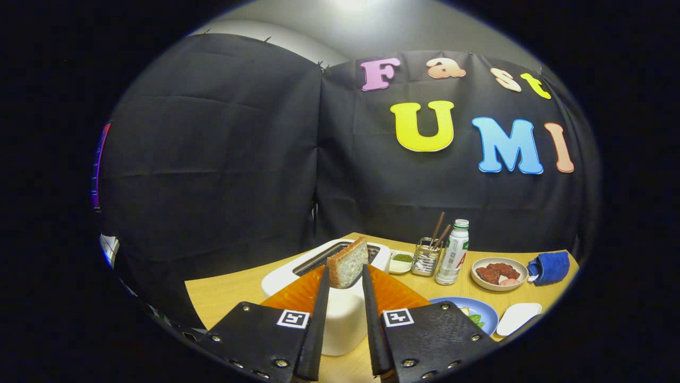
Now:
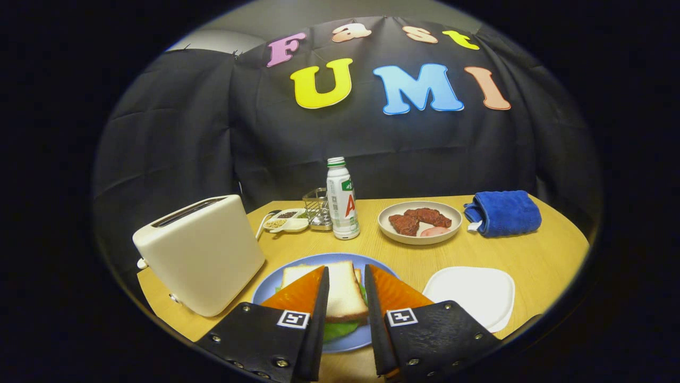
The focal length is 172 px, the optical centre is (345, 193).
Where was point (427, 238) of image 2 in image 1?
[504, 287]
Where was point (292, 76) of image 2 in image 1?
[392, 109]
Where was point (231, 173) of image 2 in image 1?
[312, 193]
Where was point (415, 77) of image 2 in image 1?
[508, 134]
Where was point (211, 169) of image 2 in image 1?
[293, 187]
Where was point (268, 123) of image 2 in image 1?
[365, 154]
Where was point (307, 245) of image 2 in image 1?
[415, 290]
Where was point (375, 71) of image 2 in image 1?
[473, 121]
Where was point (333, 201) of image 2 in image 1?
[450, 256]
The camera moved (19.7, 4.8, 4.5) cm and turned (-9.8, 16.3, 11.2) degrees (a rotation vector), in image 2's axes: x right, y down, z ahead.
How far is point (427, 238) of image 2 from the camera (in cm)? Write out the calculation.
Match in image 1: (504, 287)
Lens distortion: too large to triangulate
Estimated depth ≈ 27.6 cm
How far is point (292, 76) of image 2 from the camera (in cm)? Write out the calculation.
Match in image 1: (392, 109)
Lens distortion: too large to triangulate
Estimated depth ≈ 63.1 cm
